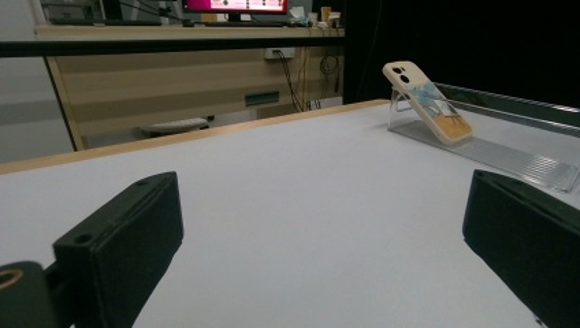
The depth of the point at (188, 127) is 83 in.
The distance from the camera to the cream phone case at (428, 101) is 18 in.
The photo places the point at (90, 193) at a depth of 12 in.
The estimated depth of the point at (432, 67) from the camera is 46 in.
Out of the point at (524, 220) and the point at (122, 51), closest to the camera is the point at (524, 220).
The range from the camera to the point at (145, 120) is 55 in.
The estimated distance from the cream phone case at (428, 101) to the point at (122, 51) is 37 in.
